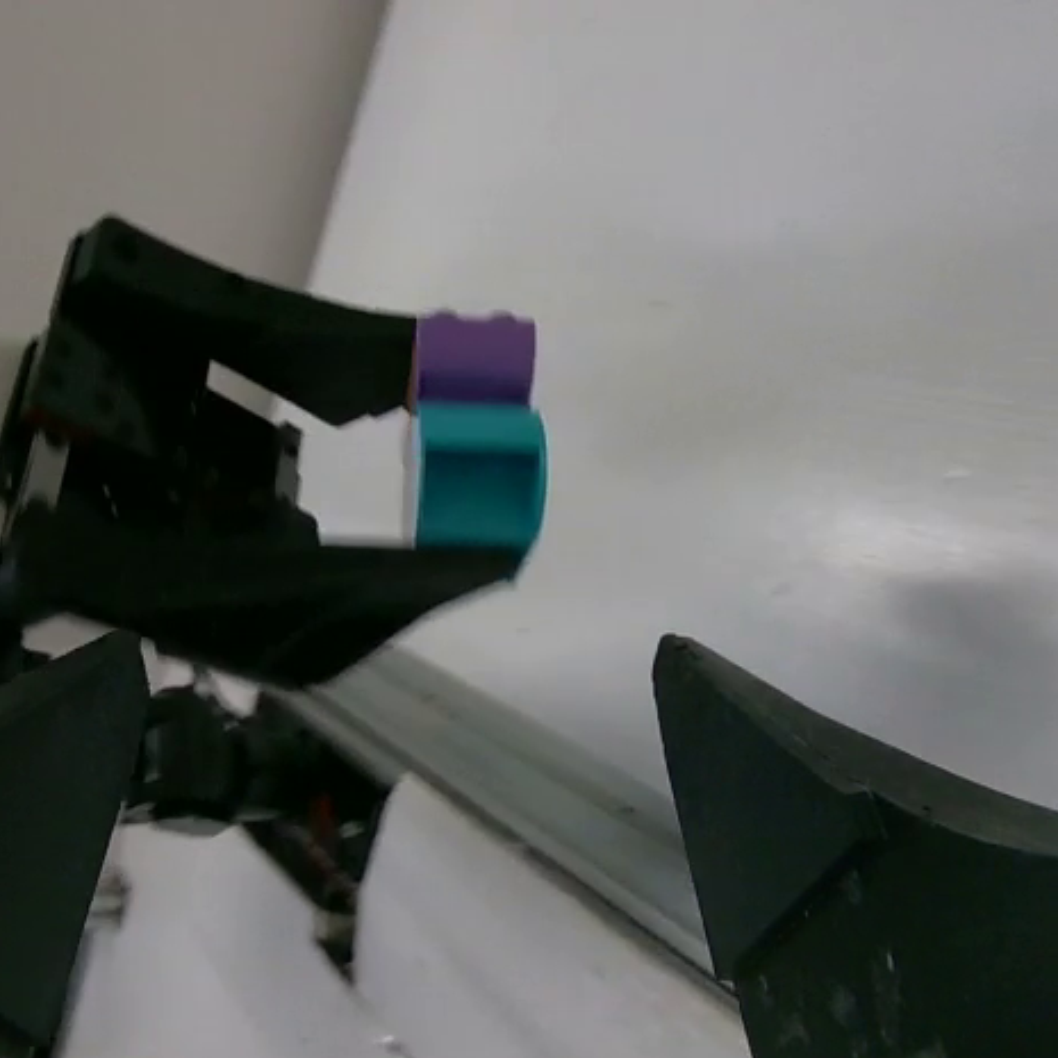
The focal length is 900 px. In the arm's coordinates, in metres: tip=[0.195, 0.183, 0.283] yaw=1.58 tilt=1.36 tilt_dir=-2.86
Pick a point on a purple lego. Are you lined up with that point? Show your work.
Purple lego: pixel (469, 358)
Spot straight below the gripper: (1034, 766)
Error right in the picture ≈ -0.033 m
Error up in the picture ≈ 0.091 m
Picture right, in the arm's axes = (cos(yaw), sin(yaw)) = (cos(1.58), sin(1.58)) = (-0.009, 1.000)
Picture up, in the arm's axes = (-sin(yaw), cos(yaw)) = (-1.000, -0.009)
Move = error right · picture right + error up · picture up = -0.033 · (-0.009, 1.000) + 0.091 · (-1.000, -0.009) = (-0.091, -0.034) m
Goal = tip + move = (0.195, 0.183) + (-0.091, -0.034) = (0.104, 0.149) m
Distance to move = √((-0.091)² + (-0.034)²) = 0.097 m
Lined up (within 0.02 m)? 0.097 ≥ 0.02, so no
